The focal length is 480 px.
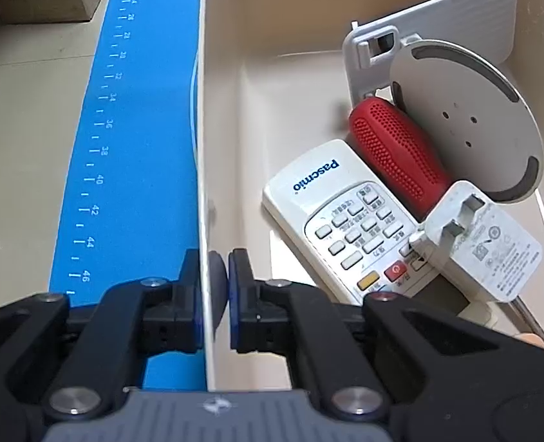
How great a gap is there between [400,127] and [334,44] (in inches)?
3.53

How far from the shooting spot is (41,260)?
718 mm

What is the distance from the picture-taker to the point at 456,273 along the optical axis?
0.612 ft

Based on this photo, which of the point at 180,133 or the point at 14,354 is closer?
the point at 14,354

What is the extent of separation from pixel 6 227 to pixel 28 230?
47 millimetres

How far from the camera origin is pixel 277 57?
0.955 ft

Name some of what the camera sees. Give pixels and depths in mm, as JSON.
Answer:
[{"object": "white power adapter", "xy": [485, 240], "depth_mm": 174}, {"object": "red handle", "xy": [398, 154], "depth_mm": 236}, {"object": "white remote", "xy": [340, 221], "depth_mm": 233}, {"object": "white round stand", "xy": [463, 105], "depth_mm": 201}]

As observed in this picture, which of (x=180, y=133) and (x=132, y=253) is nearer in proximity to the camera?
(x=132, y=253)

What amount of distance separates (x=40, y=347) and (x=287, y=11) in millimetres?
249

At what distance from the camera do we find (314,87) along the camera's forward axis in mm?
287

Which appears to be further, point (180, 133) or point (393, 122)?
point (180, 133)

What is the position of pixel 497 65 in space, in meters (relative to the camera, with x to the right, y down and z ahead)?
(0.147, -0.093, 0.271)

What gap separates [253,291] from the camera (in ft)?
0.350

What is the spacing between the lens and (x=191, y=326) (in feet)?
0.320

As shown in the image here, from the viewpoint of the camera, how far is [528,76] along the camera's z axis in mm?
261

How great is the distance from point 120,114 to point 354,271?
0.562 ft

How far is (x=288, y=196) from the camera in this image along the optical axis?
0.239 meters

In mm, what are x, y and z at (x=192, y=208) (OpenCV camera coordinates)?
(-43, -6, 257)
